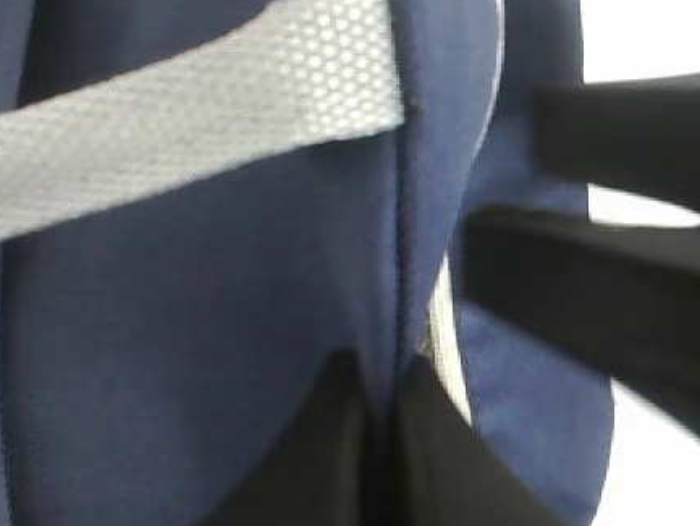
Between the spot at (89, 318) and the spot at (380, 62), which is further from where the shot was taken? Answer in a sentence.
Given the spot at (380, 62) and the spot at (89, 318), the farther one from the lens is the spot at (89, 318).
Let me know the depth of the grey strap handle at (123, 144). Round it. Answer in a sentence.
In camera coordinates, the grey strap handle at (123, 144) has a depth of 0.11 m.
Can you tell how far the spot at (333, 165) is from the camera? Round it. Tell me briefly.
The spot at (333, 165) sits 0.12 m from the camera.
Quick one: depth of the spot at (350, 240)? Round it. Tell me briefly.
The spot at (350, 240) is at a depth of 0.12 m.
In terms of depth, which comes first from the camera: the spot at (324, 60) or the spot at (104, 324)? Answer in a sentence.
In the depth comparison of the spot at (324, 60) and the spot at (104, 324), the closer one is the spot at (324, 60).
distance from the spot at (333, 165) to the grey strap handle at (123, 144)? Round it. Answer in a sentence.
The distance of the spot at (333, 165) from the grey strap handle at (123, 144) is about 0.03 m.
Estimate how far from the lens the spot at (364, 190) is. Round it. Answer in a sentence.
The distance between the camera and the spot at (364, 190) comes out to 0.11 m.
